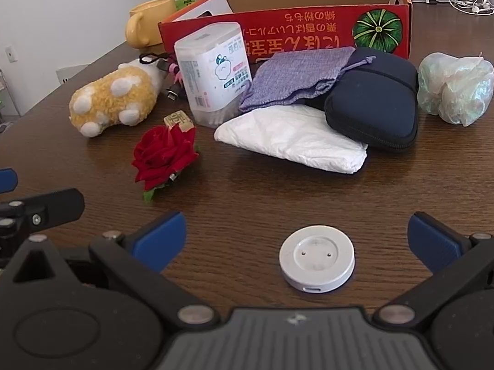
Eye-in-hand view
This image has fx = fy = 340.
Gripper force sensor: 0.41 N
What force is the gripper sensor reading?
0.41 N
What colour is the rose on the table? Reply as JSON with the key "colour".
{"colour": "red"}
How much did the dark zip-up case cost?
I can't tell from the photo.
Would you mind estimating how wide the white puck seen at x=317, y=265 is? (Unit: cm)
4.1 centimeters
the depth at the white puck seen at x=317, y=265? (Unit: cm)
17.2 centimeters
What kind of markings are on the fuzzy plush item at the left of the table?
It has pale, whitish patches on a yellow-orange background.
